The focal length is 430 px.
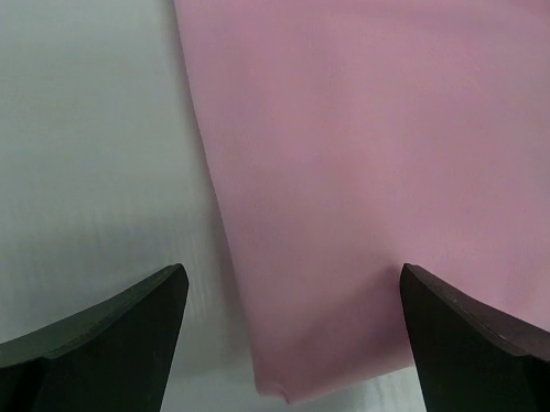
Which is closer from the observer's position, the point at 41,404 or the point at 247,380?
the point at 41,404

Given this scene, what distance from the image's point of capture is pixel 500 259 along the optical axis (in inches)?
6.56

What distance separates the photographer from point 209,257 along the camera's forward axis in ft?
0.537

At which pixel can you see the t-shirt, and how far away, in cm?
[416,118], 17.2 cm

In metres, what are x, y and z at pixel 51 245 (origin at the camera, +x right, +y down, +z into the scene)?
(-0.080, 0.014, 0.157)

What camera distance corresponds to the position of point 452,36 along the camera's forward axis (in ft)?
0.593

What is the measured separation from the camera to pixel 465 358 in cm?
9.3

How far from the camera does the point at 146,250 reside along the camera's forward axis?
0.161 meters

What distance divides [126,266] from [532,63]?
18.5 cm

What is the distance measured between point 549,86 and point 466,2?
0.050m

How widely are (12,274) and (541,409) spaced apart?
16.1 centimetres

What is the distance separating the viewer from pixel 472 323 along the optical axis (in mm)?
91

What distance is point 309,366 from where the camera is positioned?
6.04 inches

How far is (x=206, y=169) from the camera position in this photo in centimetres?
17.0

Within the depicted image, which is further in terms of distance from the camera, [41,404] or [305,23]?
[305,23]

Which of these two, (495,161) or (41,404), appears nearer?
(41,404)

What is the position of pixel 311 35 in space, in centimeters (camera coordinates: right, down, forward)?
(1.3, -6.5, 17.0)

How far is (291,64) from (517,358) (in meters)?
0.130
